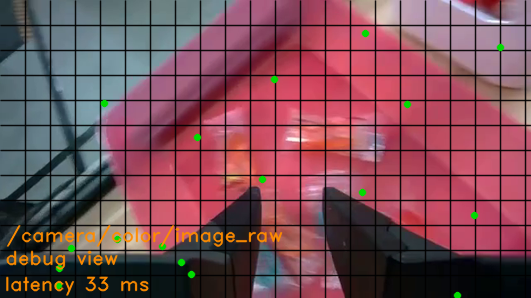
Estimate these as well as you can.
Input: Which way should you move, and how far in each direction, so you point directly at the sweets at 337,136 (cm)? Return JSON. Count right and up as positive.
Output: {"right_cm": 3.9, "up_cm": 0.0}
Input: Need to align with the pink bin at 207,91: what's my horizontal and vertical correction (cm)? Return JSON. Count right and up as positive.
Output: {"right_cm": -6.5, "up_cm": 2.4}
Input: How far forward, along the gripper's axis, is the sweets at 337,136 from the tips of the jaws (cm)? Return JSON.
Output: {"estimate_cm": 8.8}
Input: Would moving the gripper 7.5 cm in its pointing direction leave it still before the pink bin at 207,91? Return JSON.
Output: {"estimate": true}
